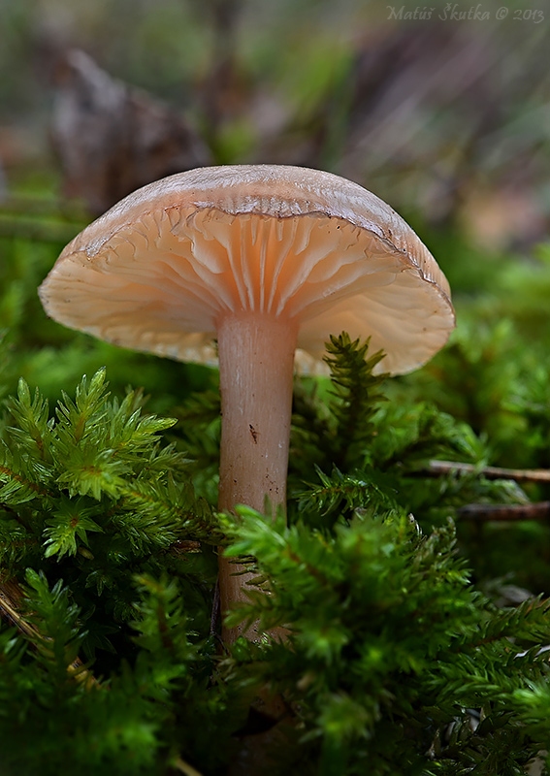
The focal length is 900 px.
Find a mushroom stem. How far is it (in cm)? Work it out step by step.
Position in the image: (252, 429)
Opposite edges: (232, 641), (261, 315)
Apparent size = √((261 − 232)² + (641 − 315)²) = 327 px
Actual size ≈ 3.6 cm
Distance from the camera = focal length × actual size ÷ apparent size = 900 × 3.6 ÷ 327 = 9.9 cm
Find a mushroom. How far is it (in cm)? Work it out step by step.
Position in the image: (253, 297)
Opposite edges: (44, 281), (451, 316)
Apparent size = √((451 − 44)² + (316 − 281)²) = 409 px
Actual size ≈ 4.5 cm
Distance from the camera = focal length × actual size ÷ apparent size = 900 × 4.5 ÷ 409 = 9.9 cm
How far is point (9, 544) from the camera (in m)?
0.08
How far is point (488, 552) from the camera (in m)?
0.12
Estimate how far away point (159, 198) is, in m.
0.09
